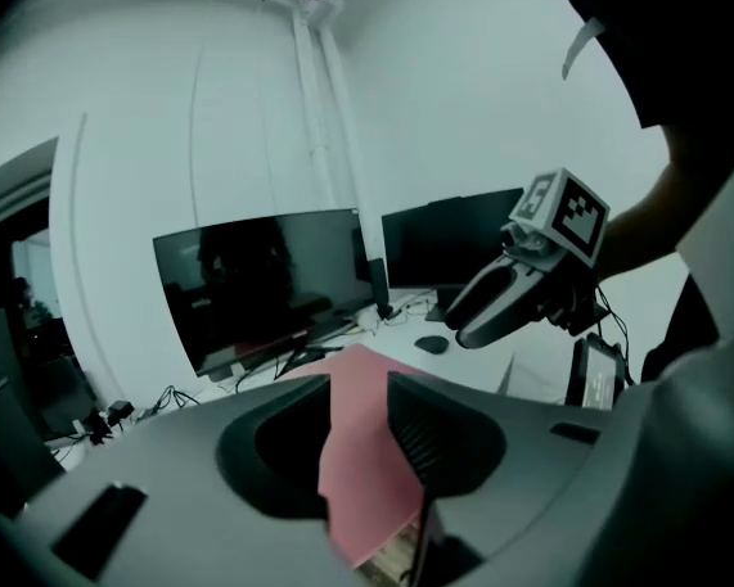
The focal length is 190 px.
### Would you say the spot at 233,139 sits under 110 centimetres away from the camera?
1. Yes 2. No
1

